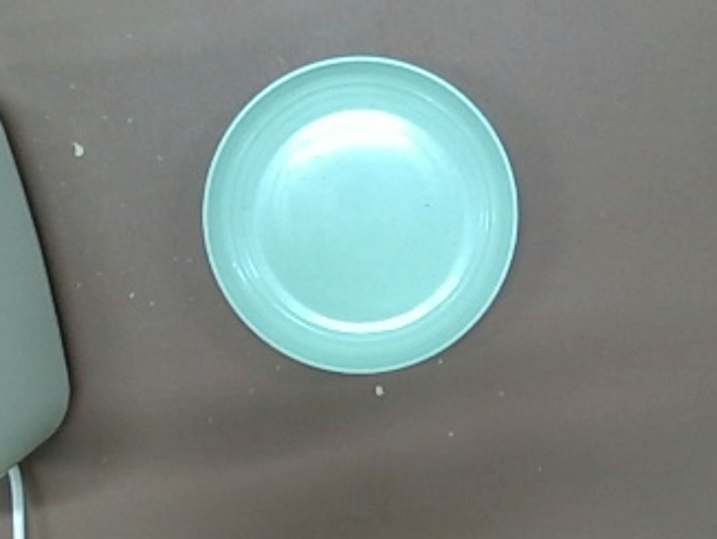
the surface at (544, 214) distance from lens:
0.565 m
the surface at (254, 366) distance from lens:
0.575 m
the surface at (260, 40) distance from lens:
0.553 m
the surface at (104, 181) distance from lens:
0.562 m
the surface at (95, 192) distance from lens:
0.563 m
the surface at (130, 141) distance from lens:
0.559 m
